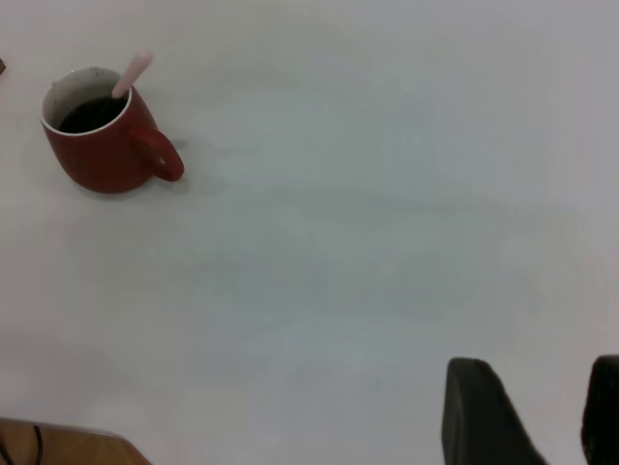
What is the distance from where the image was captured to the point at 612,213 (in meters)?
0.561

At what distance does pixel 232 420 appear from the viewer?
1.539 ft

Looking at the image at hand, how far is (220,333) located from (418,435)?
0.182 metres

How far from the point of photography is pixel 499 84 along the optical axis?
0.647 m

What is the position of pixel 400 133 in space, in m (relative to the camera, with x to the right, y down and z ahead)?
(0.101, -0.109, 0.615)

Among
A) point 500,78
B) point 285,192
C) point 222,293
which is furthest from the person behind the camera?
point 500,78

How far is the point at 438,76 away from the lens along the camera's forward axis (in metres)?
0.655

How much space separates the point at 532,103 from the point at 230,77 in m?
0.328

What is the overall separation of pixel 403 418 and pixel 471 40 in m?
0.443

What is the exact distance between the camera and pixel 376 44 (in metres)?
0.683

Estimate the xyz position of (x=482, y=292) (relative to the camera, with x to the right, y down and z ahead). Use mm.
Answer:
(157, 48, 522)

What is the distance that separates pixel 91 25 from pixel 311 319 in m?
0.457

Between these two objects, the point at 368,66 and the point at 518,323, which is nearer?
the point at 518,323

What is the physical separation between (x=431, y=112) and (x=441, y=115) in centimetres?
1.1

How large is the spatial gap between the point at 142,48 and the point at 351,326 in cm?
41.2

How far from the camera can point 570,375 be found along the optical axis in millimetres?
483

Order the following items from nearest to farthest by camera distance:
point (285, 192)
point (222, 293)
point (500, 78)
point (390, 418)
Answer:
point (390, 418) → point (222, 293) → point (285, 192) → point (500, 78)

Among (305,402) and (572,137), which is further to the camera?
(572,137)

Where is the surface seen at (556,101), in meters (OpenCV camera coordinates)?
(0.269, -0.145, 0.632)

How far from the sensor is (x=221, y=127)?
2.042ft

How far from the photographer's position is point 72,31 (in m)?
0.701

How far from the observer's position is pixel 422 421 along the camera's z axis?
46.6 cm

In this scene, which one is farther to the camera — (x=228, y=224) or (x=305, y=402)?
(x=228, y=224)
